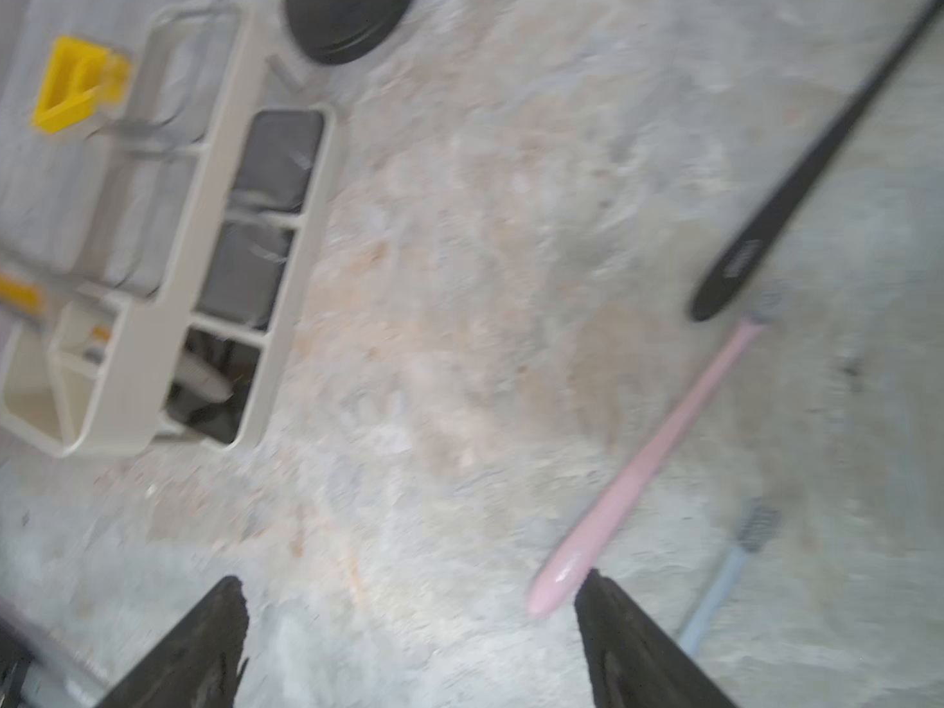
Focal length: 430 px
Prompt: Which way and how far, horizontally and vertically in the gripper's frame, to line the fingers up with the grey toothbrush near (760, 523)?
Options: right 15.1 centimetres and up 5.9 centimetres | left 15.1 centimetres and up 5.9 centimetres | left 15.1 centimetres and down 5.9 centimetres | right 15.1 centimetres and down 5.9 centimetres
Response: right 15.1 centimetres and down 5.9 centimetres

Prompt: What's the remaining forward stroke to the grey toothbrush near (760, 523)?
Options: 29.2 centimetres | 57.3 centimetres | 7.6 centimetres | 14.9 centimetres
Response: 7.6 centimetres

